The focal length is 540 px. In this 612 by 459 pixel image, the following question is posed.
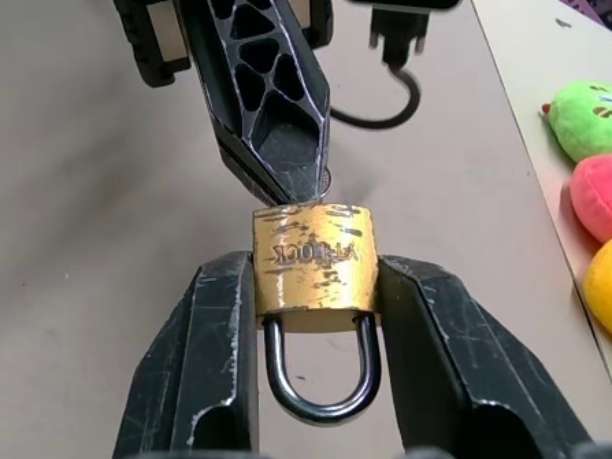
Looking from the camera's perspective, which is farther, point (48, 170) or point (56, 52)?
point (56, 52)

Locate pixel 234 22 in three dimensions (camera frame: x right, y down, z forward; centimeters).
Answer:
(-1.8, -5.2, 13.5)

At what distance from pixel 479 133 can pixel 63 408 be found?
0.331 metres

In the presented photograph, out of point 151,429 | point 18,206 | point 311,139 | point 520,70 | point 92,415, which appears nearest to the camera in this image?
point 151,429

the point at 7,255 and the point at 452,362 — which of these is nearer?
the point at 452,362

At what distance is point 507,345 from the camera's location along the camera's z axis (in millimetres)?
73

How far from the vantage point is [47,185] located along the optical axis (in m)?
0.204

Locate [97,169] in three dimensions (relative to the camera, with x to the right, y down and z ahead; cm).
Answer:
(-8.6, -2.5, 22.0)

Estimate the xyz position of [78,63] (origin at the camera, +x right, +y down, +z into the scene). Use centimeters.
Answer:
(-10.5, -7.6, 24.4)

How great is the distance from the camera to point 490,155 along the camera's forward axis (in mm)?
385

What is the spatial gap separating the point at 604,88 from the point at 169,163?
36.9 centimetres

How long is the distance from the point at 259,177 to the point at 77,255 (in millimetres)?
103

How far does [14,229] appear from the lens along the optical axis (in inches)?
7.38

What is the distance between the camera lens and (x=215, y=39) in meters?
0.133

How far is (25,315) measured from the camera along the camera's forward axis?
173 millimetres

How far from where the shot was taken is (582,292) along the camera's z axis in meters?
0.342

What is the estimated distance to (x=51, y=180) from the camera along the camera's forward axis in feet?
0.676

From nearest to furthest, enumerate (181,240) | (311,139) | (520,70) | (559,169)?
(311,139)
(181,240)
(559,169)
(520,70)

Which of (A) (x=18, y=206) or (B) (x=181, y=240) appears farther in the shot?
(B) (x=181, y=240)

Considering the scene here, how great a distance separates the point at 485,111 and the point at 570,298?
0.158 m

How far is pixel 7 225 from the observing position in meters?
0.187

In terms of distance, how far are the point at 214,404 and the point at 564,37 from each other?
67.6cm

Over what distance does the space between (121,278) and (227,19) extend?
109 millimetres
